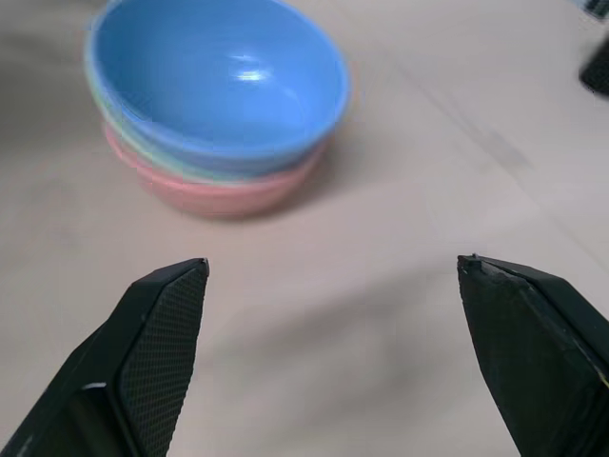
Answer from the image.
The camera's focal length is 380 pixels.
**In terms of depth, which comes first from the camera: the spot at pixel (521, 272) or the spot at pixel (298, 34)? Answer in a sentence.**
The spot at pixel (521, 272) is closer.

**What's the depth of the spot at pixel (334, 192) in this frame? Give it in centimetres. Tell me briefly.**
Approximately 27.6cm.

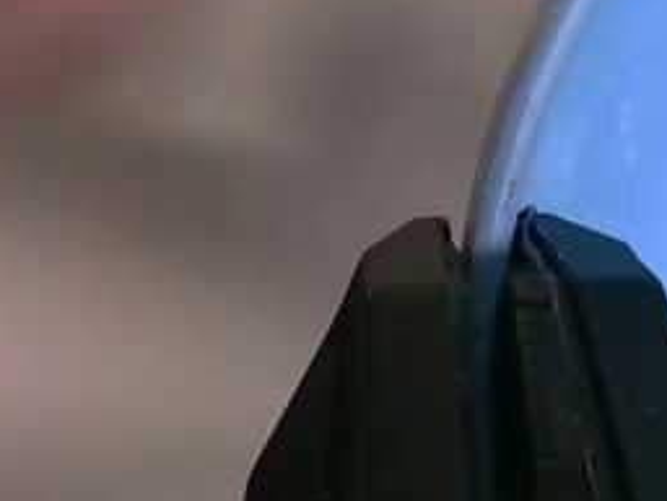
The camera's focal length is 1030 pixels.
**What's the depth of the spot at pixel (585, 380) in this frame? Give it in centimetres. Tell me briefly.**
Approximately 7.1cm.

